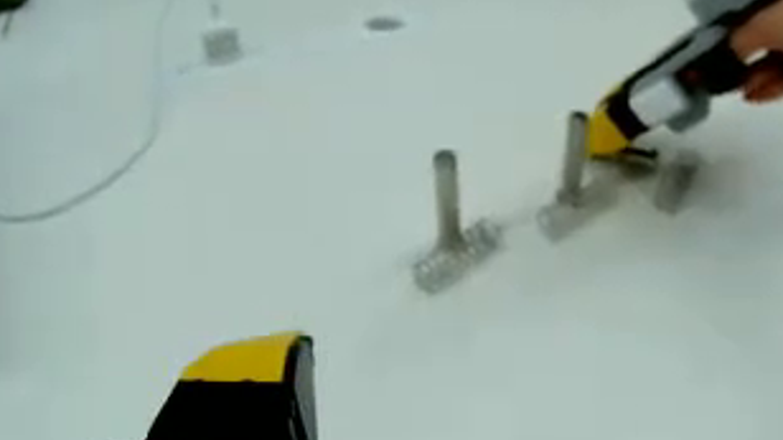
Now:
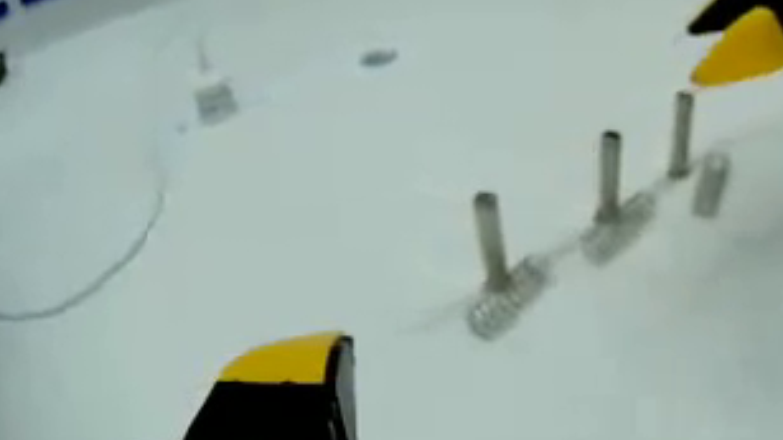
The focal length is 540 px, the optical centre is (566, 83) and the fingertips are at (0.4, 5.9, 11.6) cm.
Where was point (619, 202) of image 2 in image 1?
[581, 183]
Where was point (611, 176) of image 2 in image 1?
[576, 158]
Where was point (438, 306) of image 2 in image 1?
[390, 258]
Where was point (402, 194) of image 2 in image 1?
[380, 152]
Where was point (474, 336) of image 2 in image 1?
[419, 289]
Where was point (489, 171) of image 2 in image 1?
[461, 137]
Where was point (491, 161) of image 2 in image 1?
[469, 129]
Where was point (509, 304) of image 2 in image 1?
[458, 263]
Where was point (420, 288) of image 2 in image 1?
[382, 243]
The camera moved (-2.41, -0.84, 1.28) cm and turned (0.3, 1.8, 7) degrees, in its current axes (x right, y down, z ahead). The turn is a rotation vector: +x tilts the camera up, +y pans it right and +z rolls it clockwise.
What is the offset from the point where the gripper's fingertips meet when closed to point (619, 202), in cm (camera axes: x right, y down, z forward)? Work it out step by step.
Same point in image 1: (581, 183)
Lens distortion: small
With the camera's turn undone = (581, 183) rotated by (-0.3, -1.8, -7) degrees = (576, 184)
Shift in x = 576 - 619 = -43 px
Pixels from centre = 576 - 566 = 10 px
Depth = (focal length * move right - pixels from centre * move ahead) / shift = (540 * (-2.41) - 10 * 1.28) / (-43) = (-1301.4 - 12.8) / (-43) = -1314.2 / (-43) = 30.6 cm
Right of the camera = (x - centre x) * depth / focal length = (619 - 566) * 30.6 / 540 = 3.0 cm
Down from the camera = (y - centre y) * depth / focal length = (202 - 83) * 30.6 / 540 = 6.7 cm
From the fingertips = (right, down, depth) - fingertips = (3.0, 6.7, 30.6) - (0.4, 5.9, 11.6) = (2.6, 0.8, 19.0) cm
Between the fingers? no
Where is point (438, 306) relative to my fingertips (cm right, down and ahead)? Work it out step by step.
Same point in image 1: (390, 258)
Lens distortion: significant, but it mostly cancels in the depth
With the camera's turn undone = (390, 258) rotated by (-0.3, -1.8, -7) degrees = (394, 284)
Shift in x = 394 - 438 = -44 px
Pixels from centre = 394 - 566 = -172 px
Depth = (focal length * move right - pixels from centre * move ahead) / shift = (540 * (-2.41) - (-172) * 1.28) / (-44) = (-1301.4 - (-220.16)) / (-44) = -1081.24 / (-44) = 24.6 cm
Right of the camera ~ -6.3 cm
Down from the camera ~ 11.0 cm
From the fingertips = (right, down, depth) - fingertips = (-6.3, 11.0, 24.6) - (0.4, 5.9, 11.6) = (-6.7, 5.1, 13.0) cm
Between the fingers? no
